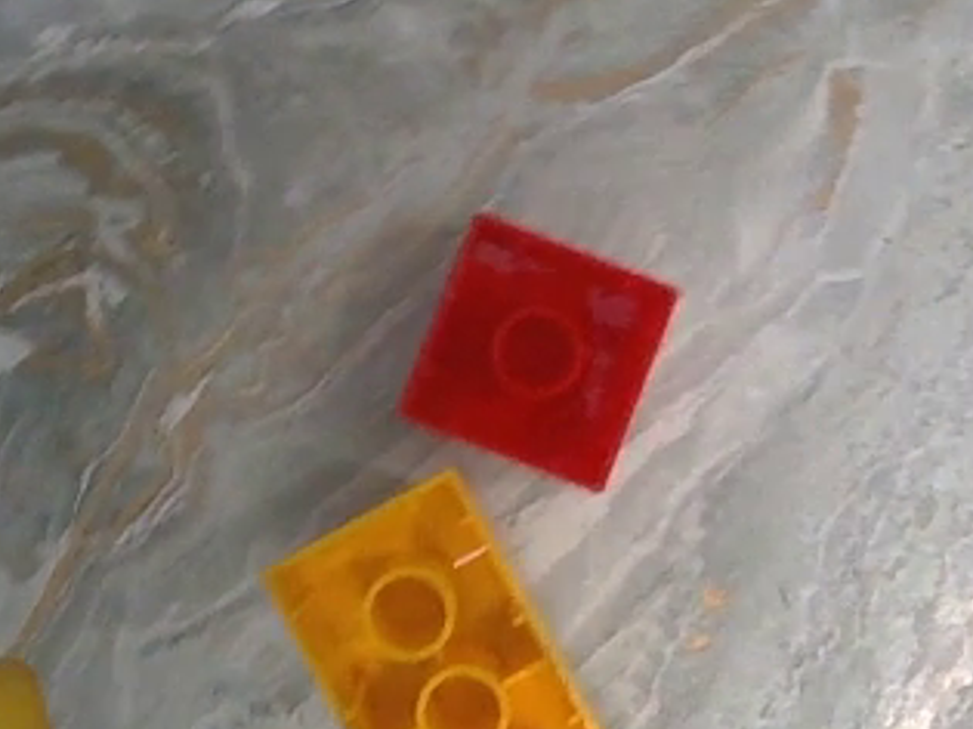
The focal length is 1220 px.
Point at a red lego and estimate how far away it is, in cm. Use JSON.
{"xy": [532, 369], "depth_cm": 17.6}
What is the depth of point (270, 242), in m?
0.198
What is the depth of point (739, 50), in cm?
20.0
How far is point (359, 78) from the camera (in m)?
0.199
